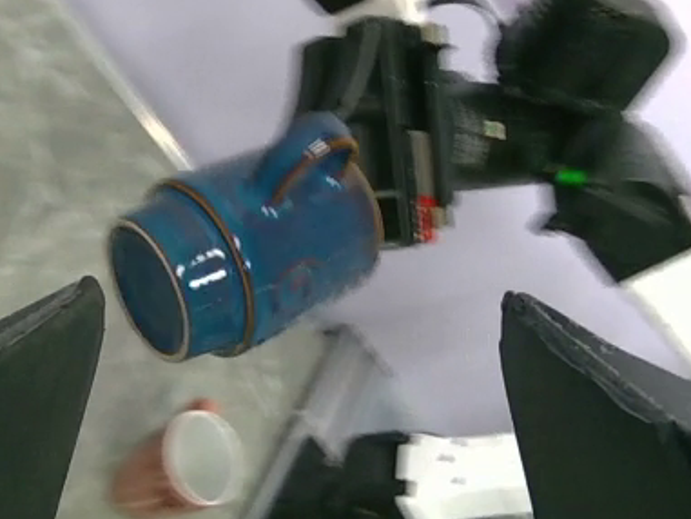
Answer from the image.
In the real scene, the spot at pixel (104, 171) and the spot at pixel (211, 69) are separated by 7.4 inches, point to point.
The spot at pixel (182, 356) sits 9.1 inches from the camera.
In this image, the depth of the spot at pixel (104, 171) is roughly 27.4 inches.
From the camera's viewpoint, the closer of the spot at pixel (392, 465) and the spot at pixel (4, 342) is the spot at pixel (4, 342).
